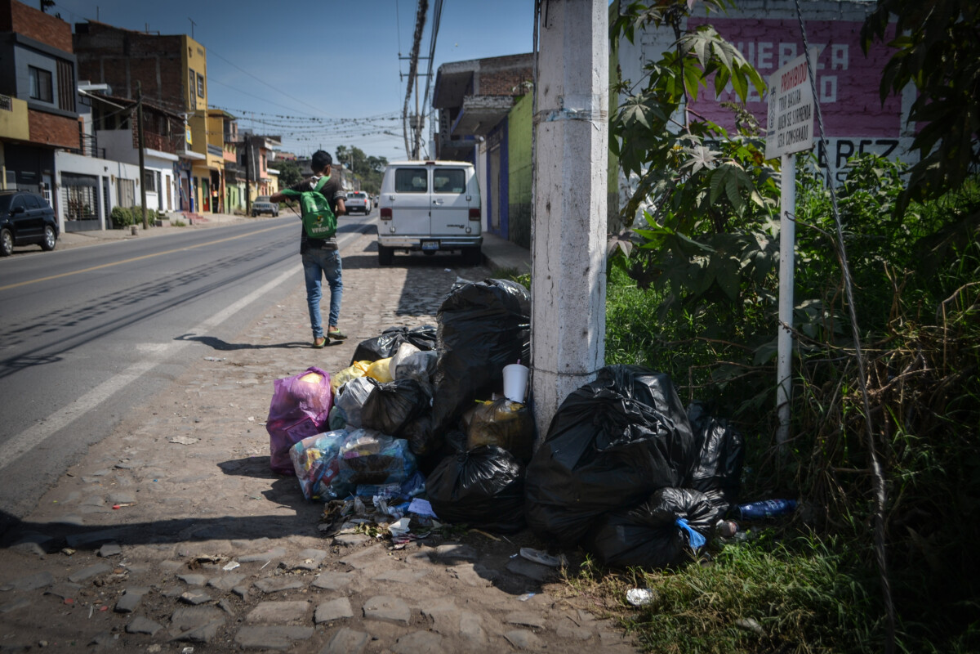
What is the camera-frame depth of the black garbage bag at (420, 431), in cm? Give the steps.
Edge pixels: (412, 420), (433, 451)
True size parallel to the image plane ≈ 19.7 cm
Apparent size = √((433 - 412)² + (451 - 420)²) = 37 px
Focal length ≈ 680 px
Distance = focal length × true size / apparent size = 680 × 19.7 / 37 = 362.1 cm
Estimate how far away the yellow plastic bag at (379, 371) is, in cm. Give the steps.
Edge pixels: (365, 374), (392, 374)
True size parallel to the image plane ≈ 17.0 cm
Apparent size = 392 - 365 = 27 px
Distance = focal length × true size / apparent size = 680 × 17.0 / 27 = 428.1 cm
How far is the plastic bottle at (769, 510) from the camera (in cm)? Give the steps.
Edge pixels: (737, 512), (797, 505)
True size parallel to the image plane ≈ 26.0 cm
Apparent size = √((797 - 737)² + (512 - 505)²) = 60 px
Distance = focal length × true size / apparent size = 680 × 26.0 / 60 = 294.7 cm
